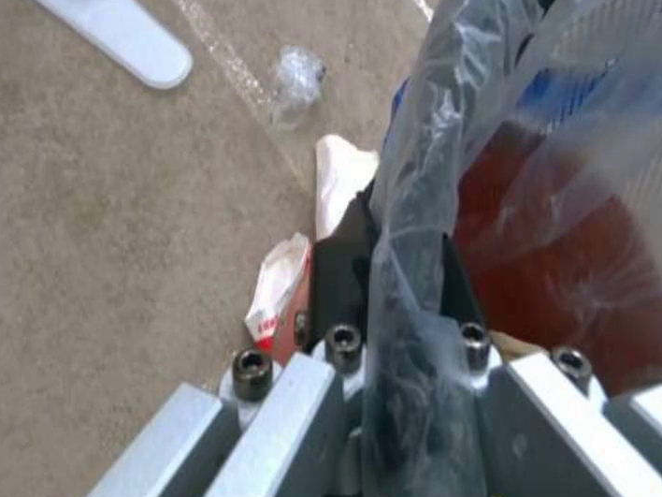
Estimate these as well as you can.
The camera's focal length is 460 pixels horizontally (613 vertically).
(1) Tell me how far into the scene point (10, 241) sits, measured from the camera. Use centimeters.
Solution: 44.7cm
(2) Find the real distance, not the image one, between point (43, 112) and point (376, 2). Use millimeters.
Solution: 658mm
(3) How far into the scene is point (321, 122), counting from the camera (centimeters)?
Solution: 71.7cm
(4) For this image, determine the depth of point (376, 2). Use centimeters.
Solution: 94.0cm
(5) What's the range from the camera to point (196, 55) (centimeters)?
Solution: 65.5cm
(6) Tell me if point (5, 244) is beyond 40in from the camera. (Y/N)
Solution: N
